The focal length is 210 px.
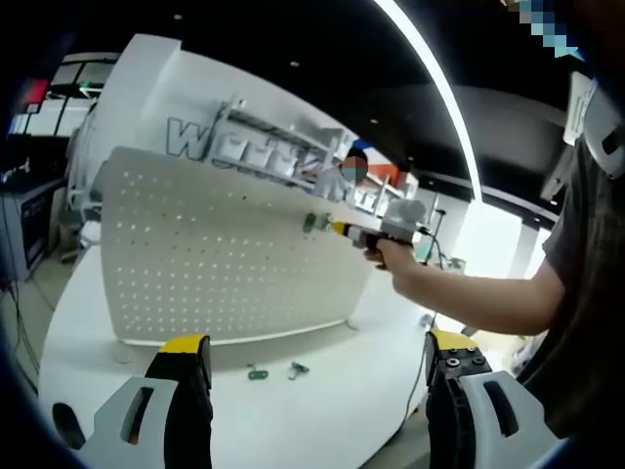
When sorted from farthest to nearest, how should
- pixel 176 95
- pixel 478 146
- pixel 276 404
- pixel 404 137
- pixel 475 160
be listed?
pixel 404 137 > pixel 475 160 > pixel 478 146 > pixel 176 95 > pixel 276 404

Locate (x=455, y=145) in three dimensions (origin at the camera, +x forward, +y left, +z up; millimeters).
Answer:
(2689, -2393, 1604)

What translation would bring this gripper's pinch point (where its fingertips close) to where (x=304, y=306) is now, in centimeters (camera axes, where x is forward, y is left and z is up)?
(40.5, 2.8, -12.8)

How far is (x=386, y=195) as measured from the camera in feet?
13.968

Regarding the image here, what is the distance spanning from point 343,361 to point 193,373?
516mm

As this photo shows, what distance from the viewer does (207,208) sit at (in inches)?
11.78

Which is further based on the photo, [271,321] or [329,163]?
[329,163]

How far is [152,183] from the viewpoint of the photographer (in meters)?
0.228

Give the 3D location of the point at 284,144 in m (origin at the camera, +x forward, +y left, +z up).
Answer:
(2.850, 0.463, 1.413)

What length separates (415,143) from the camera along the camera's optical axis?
126.72 inches

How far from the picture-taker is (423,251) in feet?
7.313

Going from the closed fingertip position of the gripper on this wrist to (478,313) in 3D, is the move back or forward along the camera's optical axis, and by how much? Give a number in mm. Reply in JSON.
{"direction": "forward", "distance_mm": 84}

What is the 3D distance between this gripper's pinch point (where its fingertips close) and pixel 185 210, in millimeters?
270

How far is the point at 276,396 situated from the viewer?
0.317m

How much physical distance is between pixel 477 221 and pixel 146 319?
5.984m

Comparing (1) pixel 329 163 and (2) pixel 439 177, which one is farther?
(2) pixel 439 177

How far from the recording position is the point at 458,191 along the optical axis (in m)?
4.549

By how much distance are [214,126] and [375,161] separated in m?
3.329

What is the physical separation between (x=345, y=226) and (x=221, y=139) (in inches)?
77.71

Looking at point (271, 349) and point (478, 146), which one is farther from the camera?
point (478, 146)

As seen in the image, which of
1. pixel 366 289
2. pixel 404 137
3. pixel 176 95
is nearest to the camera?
pixel 366 289

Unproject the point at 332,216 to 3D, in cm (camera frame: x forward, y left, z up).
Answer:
(47.6, -3.9, 5.2)

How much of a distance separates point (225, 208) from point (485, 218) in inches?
231.73

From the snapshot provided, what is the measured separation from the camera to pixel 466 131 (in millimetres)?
1842

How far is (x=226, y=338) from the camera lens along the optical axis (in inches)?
16.06

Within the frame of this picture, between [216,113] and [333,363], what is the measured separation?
2858mm

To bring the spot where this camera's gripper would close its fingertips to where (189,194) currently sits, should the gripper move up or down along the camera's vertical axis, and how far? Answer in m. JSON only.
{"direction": "up", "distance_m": 0.118}
